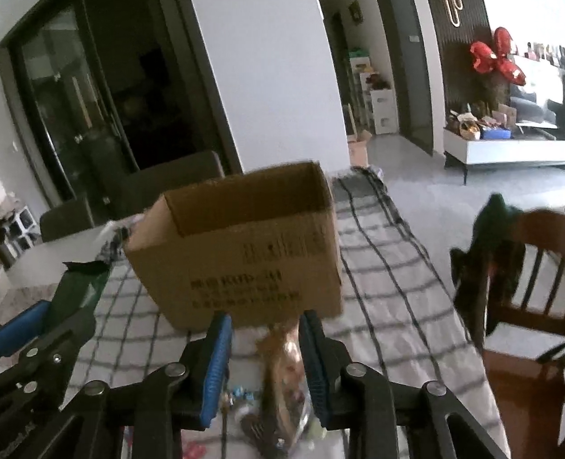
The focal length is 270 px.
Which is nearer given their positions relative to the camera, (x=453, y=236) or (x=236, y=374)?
(x=236, y=374)

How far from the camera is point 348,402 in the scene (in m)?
0.064

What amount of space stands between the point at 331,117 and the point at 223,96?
0.568 m

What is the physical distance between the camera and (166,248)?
0.262 meters

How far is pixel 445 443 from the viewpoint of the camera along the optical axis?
0.137 feet

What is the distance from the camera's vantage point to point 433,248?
4.604 feet

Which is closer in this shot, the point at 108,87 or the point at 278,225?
the point at 278,225

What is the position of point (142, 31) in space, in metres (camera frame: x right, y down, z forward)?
(-0.806, -1.208, 1.170)

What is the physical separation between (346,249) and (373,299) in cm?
11.4

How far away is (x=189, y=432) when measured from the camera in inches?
8.74

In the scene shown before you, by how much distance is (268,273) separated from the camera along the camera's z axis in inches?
10.94

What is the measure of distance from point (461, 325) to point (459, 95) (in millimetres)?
2474

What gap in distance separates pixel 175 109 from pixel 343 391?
1746 mm

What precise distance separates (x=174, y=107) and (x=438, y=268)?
1.763 m

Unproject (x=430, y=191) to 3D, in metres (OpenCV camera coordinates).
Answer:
(1.161, -0.307, 1.923)

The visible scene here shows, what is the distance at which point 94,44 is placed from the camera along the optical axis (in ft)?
3.618

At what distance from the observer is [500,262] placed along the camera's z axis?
0.351 metres

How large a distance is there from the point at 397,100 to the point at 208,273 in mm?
3541

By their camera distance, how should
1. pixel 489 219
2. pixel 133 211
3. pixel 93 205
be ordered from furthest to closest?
pixel 93 205
pixel 133 211
pixel 489 219

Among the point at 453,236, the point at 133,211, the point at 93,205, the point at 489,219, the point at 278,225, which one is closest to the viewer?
the point at 278,225

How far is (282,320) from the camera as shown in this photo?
0.326 m

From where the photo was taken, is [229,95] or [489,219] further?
[229,95]

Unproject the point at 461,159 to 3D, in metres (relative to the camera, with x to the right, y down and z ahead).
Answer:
(1.471, -0.589, 1.848)
